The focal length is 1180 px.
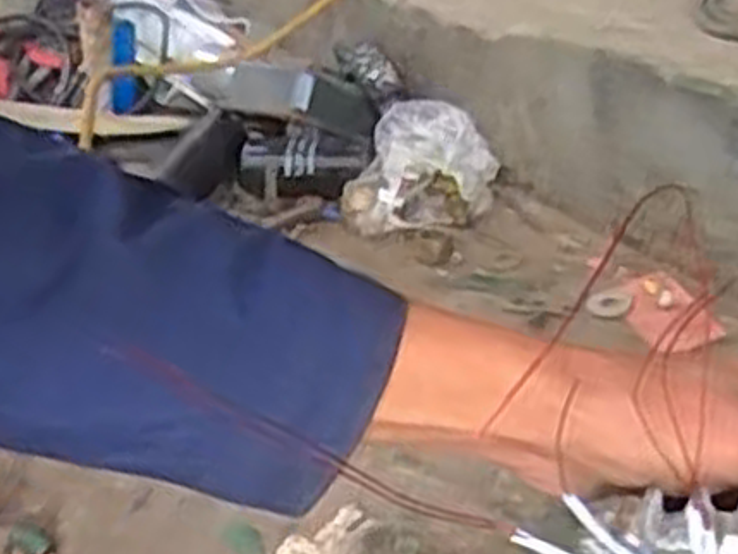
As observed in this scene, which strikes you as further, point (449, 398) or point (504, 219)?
point (504, 219)

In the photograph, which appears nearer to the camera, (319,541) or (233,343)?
(233,343)

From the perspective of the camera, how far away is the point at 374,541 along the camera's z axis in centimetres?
67.5

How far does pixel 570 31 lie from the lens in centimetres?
84.7

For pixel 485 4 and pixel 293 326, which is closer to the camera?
pixel 293 326

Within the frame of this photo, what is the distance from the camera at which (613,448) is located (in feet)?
1.358

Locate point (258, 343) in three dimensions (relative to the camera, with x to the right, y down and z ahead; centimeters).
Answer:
(-3.6, 2.2, 39.6)

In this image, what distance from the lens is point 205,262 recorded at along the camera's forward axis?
39.2 centimetres

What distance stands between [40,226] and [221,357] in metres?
0.071

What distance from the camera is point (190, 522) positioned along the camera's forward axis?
2.363 ft

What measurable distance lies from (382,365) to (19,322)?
12.5 centimetres

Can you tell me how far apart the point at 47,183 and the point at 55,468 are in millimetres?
455

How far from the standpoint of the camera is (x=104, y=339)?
1.200 ft

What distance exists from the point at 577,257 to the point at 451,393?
50.1cm

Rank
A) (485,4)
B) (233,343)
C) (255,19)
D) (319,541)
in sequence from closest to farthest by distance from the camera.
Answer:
1. (233,343)
2. (319,541)
3. (485,4)
4. (255,19)

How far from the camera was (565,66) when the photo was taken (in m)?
0.858

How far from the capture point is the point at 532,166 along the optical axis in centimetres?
94.8

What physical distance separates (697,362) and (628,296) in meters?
0.419

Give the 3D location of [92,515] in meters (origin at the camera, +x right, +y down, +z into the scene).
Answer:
(-0.168, 0.144, 0.742)

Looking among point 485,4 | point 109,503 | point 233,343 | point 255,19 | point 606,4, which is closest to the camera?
point 233,343

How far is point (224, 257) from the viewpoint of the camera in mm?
397

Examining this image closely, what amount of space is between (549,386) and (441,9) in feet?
2.099

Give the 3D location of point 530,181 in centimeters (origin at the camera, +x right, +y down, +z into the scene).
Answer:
(13.2, -7.8, 95.8)
